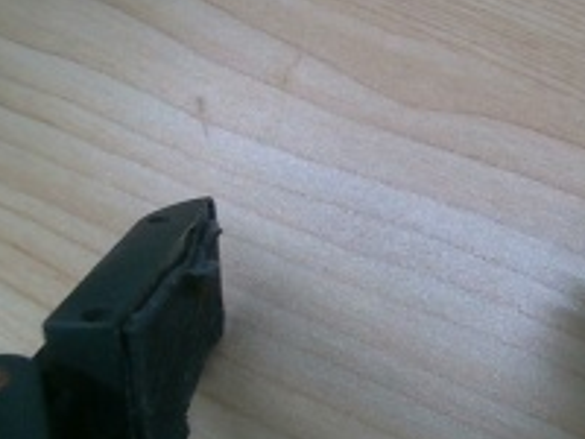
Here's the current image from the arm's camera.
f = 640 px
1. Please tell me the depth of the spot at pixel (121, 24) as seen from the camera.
about 14.3 centimeters
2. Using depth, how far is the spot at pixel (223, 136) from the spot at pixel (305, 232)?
about 2.7 centimeters
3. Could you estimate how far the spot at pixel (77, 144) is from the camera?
about 12.8 centimeters
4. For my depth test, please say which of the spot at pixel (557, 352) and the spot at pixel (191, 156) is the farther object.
the spot at pixel (191, 156)
